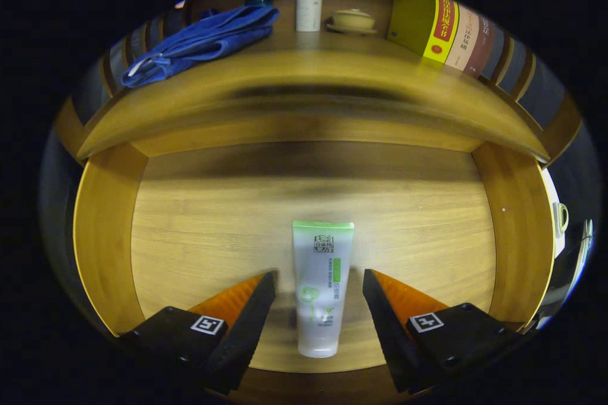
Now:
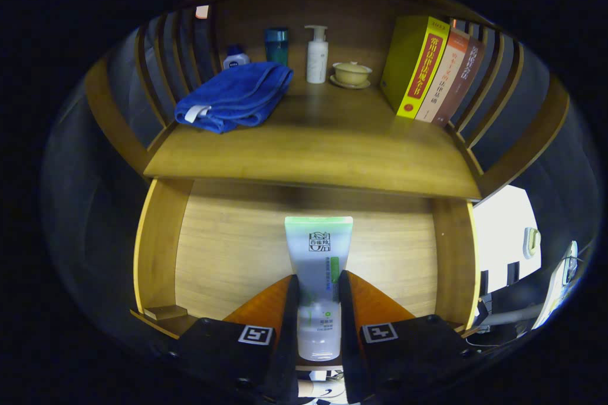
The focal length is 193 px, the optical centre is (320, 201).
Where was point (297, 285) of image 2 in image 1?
on the gripper
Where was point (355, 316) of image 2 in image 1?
on the gripper
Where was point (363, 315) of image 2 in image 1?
on the gripper
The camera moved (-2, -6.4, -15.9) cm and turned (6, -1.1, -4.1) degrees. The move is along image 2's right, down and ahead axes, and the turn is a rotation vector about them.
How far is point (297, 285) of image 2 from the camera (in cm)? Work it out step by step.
Same point in image 1: it moves with the camera, so can't triangulate
Depth by eye ≈ 11.8 cm
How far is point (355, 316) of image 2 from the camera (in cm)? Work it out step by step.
Same point in image 1: it moves with the camera, so can't triangulate
Depth by eye ≈ 7.3 cm
